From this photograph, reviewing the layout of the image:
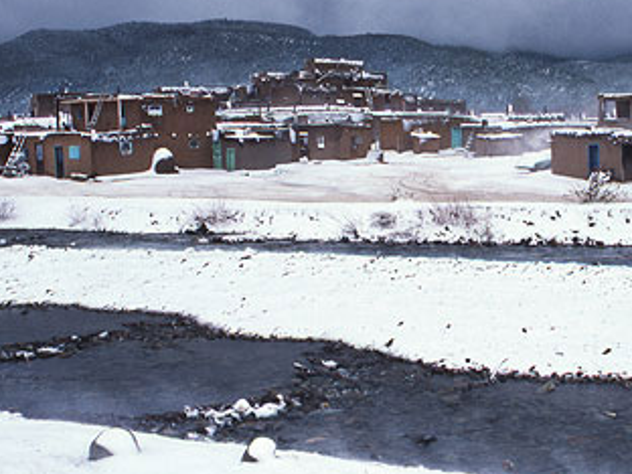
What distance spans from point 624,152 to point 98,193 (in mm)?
27956

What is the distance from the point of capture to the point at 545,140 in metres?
75.4

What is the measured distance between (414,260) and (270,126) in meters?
39.4

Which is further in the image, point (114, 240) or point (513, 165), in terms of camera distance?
point (513, 165)

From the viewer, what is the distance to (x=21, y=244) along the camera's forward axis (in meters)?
32.1

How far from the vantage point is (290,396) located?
1426 cm

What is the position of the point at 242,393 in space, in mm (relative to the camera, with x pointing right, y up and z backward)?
(-1188, -2576, -14558)

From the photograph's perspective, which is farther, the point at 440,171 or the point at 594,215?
the point at 440,171

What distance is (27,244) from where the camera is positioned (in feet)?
105

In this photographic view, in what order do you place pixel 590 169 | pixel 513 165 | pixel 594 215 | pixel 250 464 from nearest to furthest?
1. pixel 250 464
2. pixel 594 215
3. pixel 590 169
4. pixel 513 165

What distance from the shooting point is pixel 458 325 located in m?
18.3

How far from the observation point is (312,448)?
1167 centimetres

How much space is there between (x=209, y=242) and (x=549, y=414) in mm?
20238

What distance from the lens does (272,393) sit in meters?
14.2

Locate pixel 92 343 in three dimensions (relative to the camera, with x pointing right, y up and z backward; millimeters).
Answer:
(-4537, -2176, -18578)

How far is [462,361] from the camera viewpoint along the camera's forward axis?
16.2 m

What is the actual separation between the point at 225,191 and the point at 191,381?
28.9 metres

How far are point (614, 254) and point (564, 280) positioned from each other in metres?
5.74

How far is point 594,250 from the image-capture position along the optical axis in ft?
90.7

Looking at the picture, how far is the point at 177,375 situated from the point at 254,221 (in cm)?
1844

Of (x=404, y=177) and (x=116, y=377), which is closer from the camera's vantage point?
(x=116, y=377)

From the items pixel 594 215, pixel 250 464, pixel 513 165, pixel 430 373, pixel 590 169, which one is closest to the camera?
pixel 250 464

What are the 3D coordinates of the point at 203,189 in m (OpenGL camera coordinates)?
(-5.67, 2.45, -45.44)
